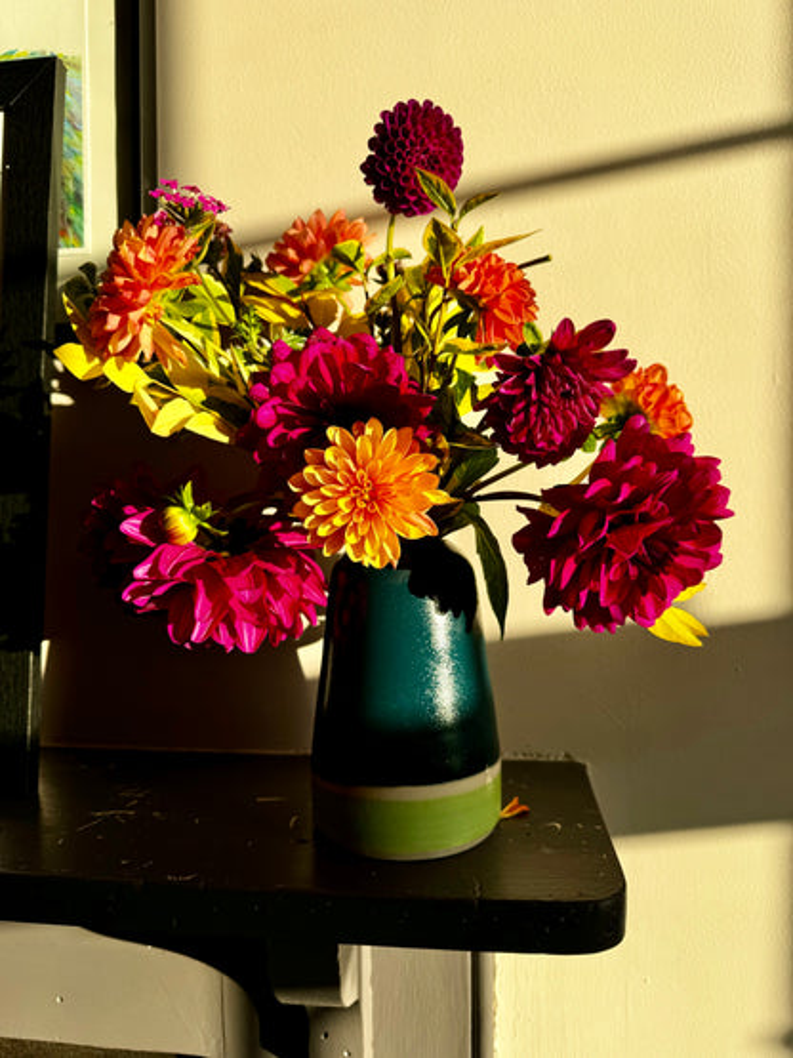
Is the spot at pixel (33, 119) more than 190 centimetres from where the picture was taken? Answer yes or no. no
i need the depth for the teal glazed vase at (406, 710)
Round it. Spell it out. ninety-two centimetres
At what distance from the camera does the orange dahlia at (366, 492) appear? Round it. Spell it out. eighty-three centimetres
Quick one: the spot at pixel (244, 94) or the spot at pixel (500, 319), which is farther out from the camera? the spot at pixel (244, 94)
